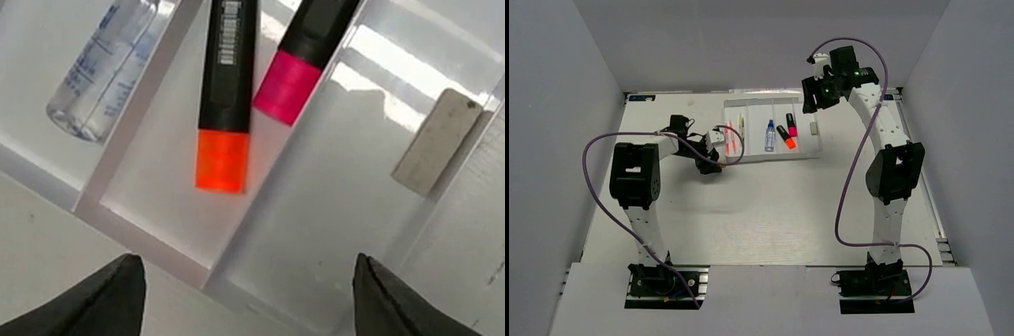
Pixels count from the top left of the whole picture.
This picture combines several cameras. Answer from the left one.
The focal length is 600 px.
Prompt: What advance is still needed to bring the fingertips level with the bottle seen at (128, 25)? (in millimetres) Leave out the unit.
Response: 180

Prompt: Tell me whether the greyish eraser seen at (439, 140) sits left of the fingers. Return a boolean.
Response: false

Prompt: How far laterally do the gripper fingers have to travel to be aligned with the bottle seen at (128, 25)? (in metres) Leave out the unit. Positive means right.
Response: -0.069

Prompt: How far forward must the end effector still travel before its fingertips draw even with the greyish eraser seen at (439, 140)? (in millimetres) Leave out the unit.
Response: 138

